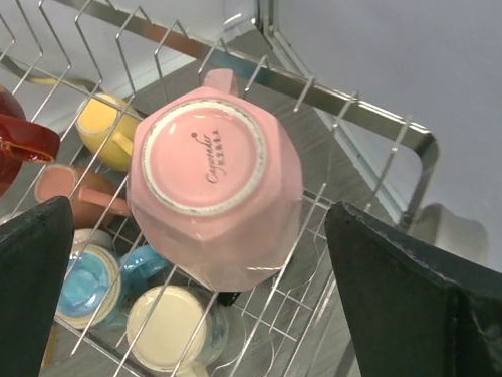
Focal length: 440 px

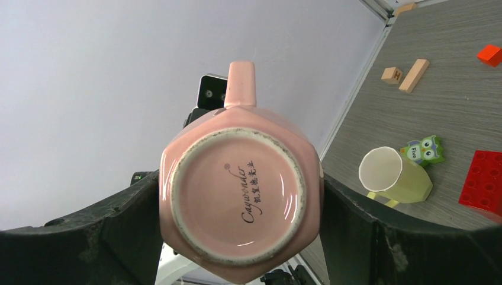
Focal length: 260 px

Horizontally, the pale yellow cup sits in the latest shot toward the right.
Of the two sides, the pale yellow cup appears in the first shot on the left.
